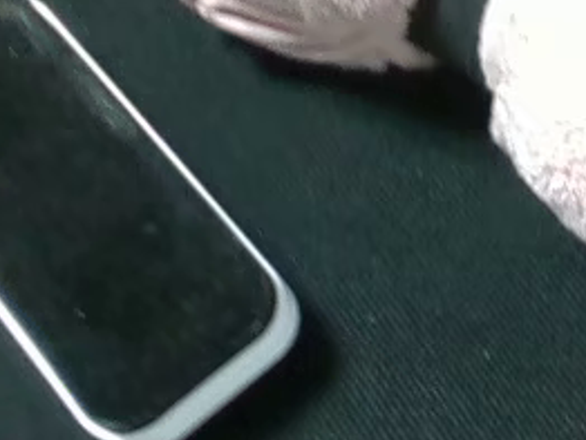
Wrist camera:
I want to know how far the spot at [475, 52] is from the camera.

12.6 in

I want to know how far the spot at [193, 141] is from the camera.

14.9 in

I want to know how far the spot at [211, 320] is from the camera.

13.0 in

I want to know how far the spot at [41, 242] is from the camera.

13.5 in

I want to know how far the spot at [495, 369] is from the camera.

13.5 in

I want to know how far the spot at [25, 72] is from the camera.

14.2 in

